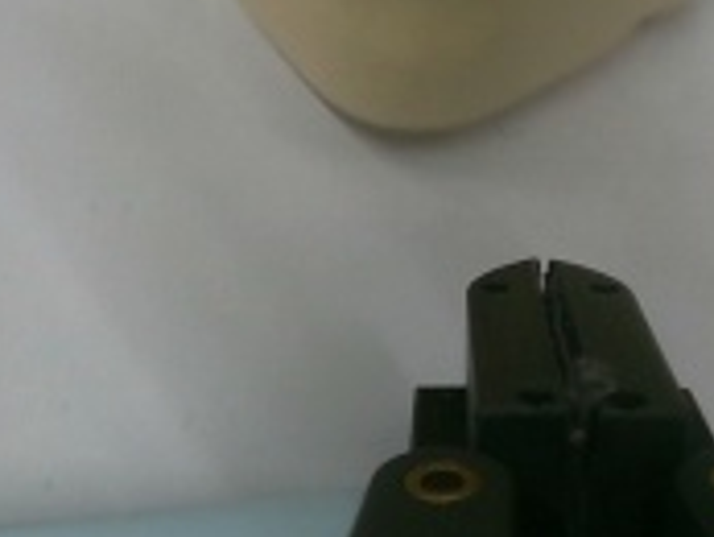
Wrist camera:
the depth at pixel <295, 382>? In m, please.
0.126 m
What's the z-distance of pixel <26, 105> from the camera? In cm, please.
14.2 cm
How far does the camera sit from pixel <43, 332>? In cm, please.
12.6 cm
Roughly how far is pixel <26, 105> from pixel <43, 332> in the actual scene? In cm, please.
3.7 cm
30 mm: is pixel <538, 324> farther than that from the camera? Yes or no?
Yes
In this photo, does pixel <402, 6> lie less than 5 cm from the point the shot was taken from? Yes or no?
No
